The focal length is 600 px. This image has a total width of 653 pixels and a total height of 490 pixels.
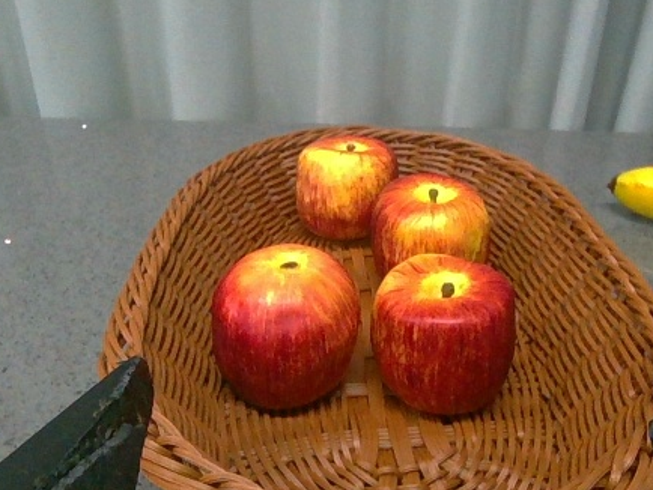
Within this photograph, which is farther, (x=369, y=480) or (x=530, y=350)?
(x=530, y=350)

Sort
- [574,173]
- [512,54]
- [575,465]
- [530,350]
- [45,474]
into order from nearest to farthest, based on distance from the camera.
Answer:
[45,474] < [575,465] < [530,350] < [574,173] < [512,54]

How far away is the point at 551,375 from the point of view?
0.29 m

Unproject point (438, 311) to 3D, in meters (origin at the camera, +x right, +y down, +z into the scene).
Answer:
(0.047, 0.028, 0.250)

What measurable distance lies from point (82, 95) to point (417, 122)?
38.5 centimetres

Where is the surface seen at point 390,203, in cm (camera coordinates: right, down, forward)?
(3.6, -2.3, 33.8)

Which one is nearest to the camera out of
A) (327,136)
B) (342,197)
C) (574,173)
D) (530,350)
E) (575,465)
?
(575,465)

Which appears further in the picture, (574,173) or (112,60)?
(112,60)

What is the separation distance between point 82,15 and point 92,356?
46.3cm

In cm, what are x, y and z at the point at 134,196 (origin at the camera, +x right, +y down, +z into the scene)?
(-16.1, -4.1, 50.7)

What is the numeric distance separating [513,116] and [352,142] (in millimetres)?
357

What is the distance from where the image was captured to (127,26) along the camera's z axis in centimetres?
67.3

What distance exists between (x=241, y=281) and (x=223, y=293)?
10 millimetres

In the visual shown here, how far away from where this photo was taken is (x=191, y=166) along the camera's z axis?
0.56 meters

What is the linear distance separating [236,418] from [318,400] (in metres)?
0.04

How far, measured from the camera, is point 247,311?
253mm

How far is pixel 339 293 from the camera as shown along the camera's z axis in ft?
0.86

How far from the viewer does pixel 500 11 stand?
62.2 centimetres

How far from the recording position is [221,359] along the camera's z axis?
266 mm

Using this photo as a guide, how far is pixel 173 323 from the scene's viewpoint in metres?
0.28

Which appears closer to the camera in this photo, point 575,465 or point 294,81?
point 575,465

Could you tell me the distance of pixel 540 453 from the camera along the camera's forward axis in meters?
0.25

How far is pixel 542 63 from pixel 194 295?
51.0 centimetres
